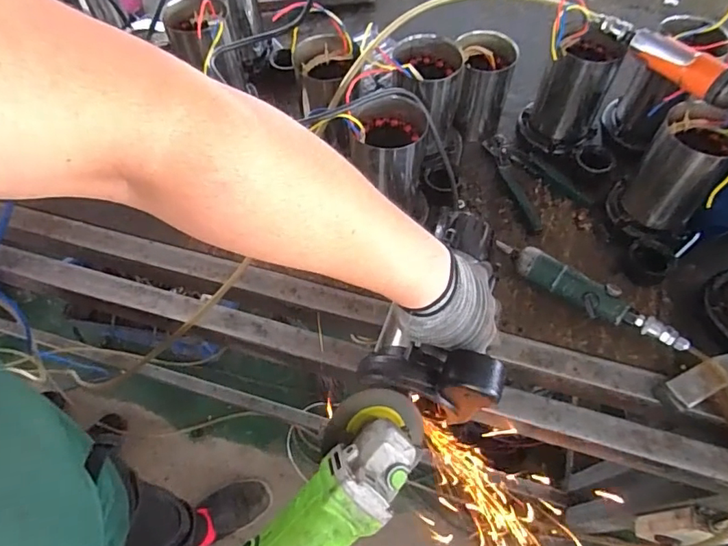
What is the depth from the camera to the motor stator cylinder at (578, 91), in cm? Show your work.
Edges: (606, 34), (542, 152)
Real size parallel to the image plane ≈ 19.3 cm
Size in pixels = √((606 − 542)² + (152 − 34)²) = 134 px
Focal length ≈ 500 px
Distance from the camera = focal length × real size / size in pixels = 500 × 19.3 / 134 = 72.0 cm
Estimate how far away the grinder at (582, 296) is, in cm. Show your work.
Edges: (500, 248), (692, 347)
Real size parallel to the image plane ≈ 27.1 cm
Size in pixels = √((692 − 500)² + (347 − 248)²) = 216 px
Distance from the camera = focal length × real size / size in pixels = 500 × 27.1 / 216 = 62.7 cm
